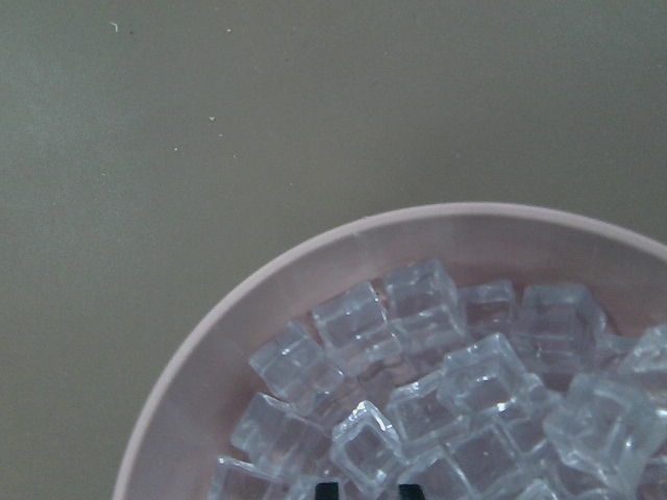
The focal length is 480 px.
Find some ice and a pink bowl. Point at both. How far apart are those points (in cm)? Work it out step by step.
Ice: at (606, 431), depth ≈ 14.6 cm
Pink bowl: at (485, 242), depth ≈ 14.5 cm
Difference across the image ≈ 6.8 cm
Depth difference = 14.6 - 14.5 = 0.1 cm
Total distance = √(difference across the image² + depth difference²) = √(6.8² + 0.1²) = 6.8 cm
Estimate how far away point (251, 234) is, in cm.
23.9
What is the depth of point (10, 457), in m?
0.246
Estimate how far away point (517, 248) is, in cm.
14.5
